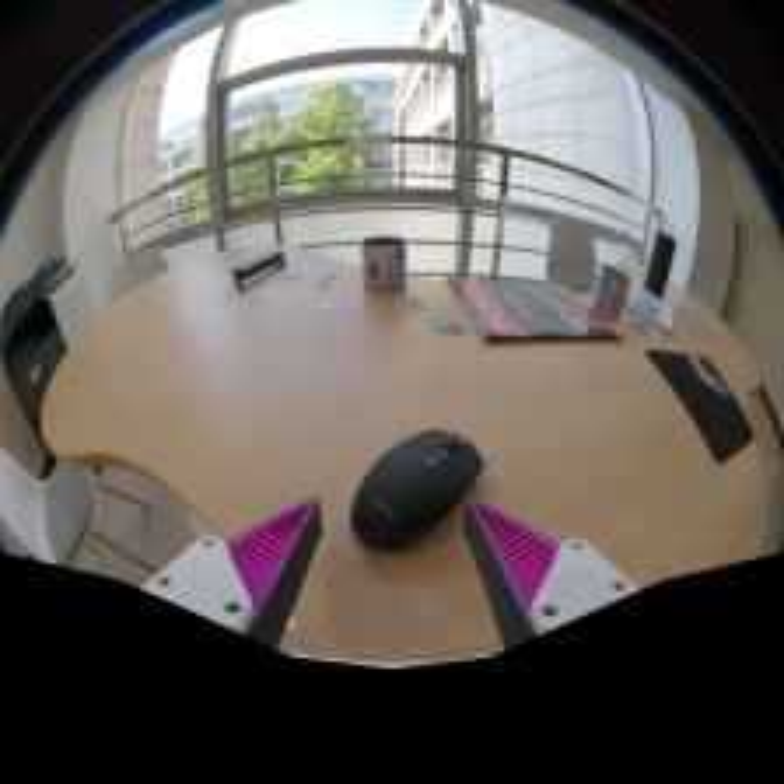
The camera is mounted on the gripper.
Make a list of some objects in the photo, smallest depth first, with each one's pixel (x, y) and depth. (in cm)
1. black computer mouse: [418, 481]; 19.0 cm
2. small tin can: [610, 285]; 43.4 cm
3. red and gray magazine: [502, 309]; 43.5 cm
4. small tin can: [383, 260]; 43.7 cm
5. white chair: [568, 260]; 125.9 cm

